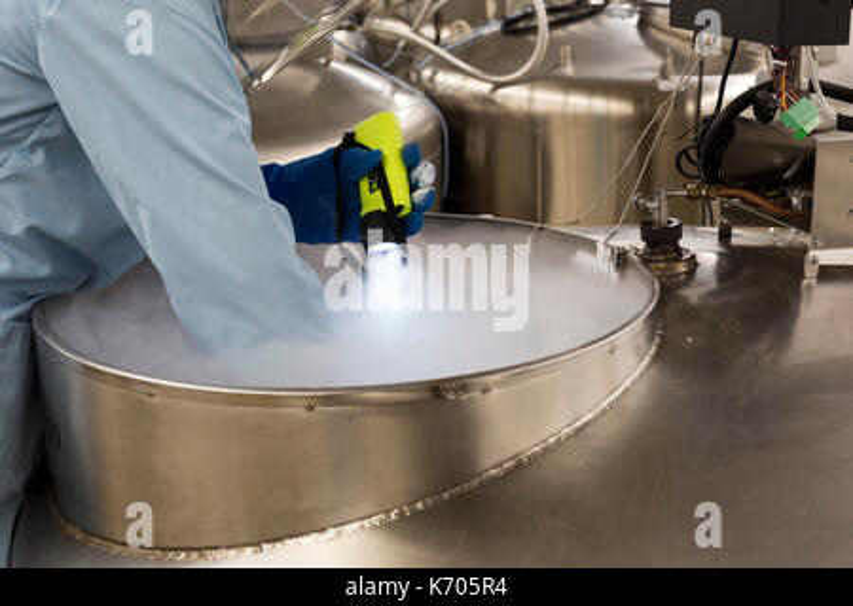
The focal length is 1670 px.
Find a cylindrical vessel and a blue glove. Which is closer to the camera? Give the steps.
Cylindrical vessel: pixel (330, 398), depth ~ 145.3 cm
Blue glove: pixel (323, 192), depth ~ 183.4 cm
Compare the depths: 145.3 < 183.4
Closer: cylindrical vessel
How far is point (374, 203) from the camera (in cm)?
175.6
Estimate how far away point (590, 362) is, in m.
1.571
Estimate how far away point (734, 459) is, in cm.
152.1
